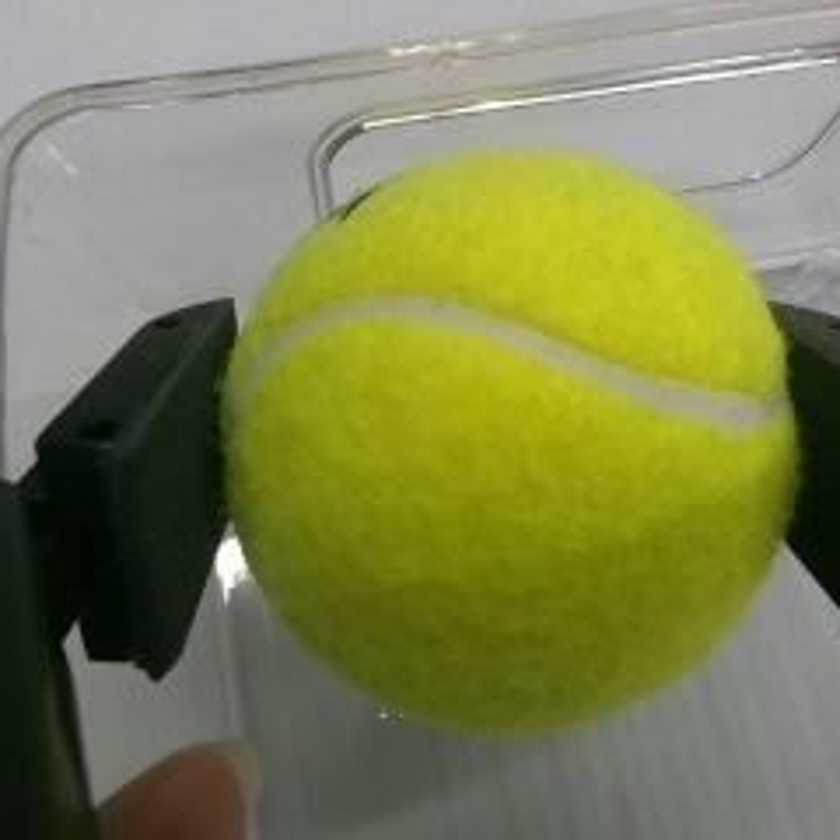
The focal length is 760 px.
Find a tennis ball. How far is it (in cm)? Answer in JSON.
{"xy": [509, 425], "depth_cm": 7.3}
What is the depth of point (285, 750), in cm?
12.7
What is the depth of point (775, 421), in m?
0.09
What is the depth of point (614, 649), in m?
0.08
